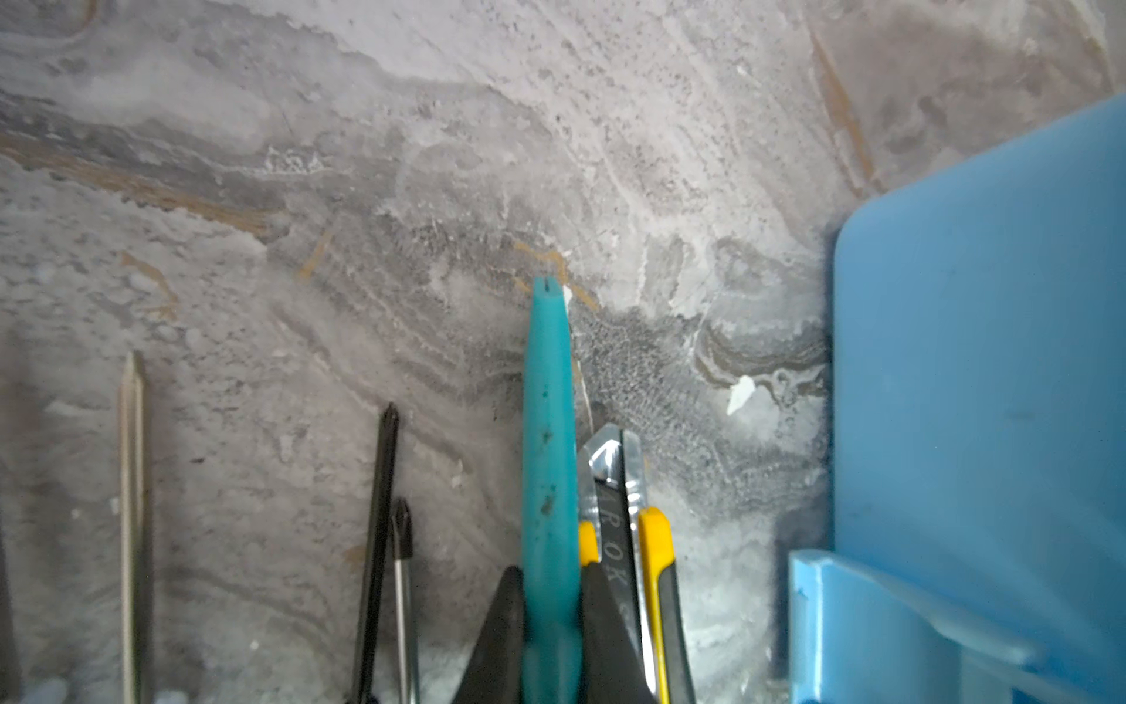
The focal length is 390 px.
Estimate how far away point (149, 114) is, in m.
0.087
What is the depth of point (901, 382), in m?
0.107
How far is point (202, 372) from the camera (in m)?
0.090
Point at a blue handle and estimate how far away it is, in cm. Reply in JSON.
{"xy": [553, 636], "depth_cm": 7.6}
